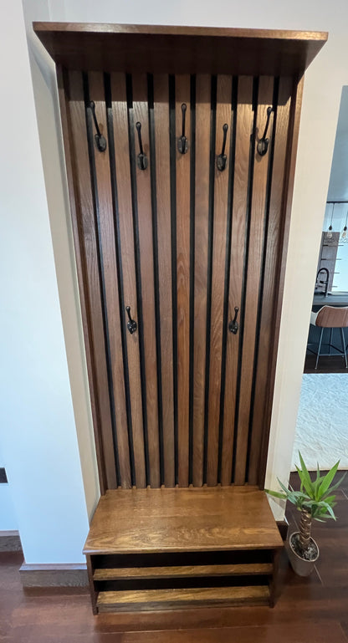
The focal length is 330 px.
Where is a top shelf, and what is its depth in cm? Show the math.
Pixel: (179, 48)
Opposite edges: (41, 40), (317, 53)
Apparent span = sqrt((317 - 41)^2 + (53 - 40)^2) = 276 px
Physical span ≈ 77.9 cm
Distance = focal length * physical span / apparent span = 330 * 77.9 / 276 = 93.1 cm
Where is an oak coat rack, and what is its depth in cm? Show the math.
Pixel: (181, 286)
Opposite edges: (176, 27), (181, 604)
Apparent span = sqrt((181 - 176)^2 + (604 - 27)^2) = 577 px
Physical span ≈ 206.2 cm
Distance = focal length * physical span / apparent span = 330 * 206.2 / 577 = 117.9 cm
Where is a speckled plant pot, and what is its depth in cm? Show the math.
Pixel: (299, 561)
Opposite edges: (290, 534), (308, 575)
Apparent span = sqrt((308 - 290)^2 + (575 - 534)^2) = 45 px
Physical span ≈ 18.7 cm
Distance = focal length * physical span / apparent span = 330 * 18.7 / 45 = 137.1 cm
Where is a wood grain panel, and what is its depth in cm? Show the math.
Pixel: (92, 269)
Opposite edges: (72, 72), (112, 487)
Apparent span = sqrt((112 - 72)^2 + (487 - 72)^2) = 417 px
Physical span ≈ 146.8 cm
Distance = focal length * physical span / apparent span = 330 * 146.8 / 417 = 116.2 cm
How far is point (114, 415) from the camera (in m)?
1.342
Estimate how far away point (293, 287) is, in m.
1.249
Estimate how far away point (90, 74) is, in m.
1.025
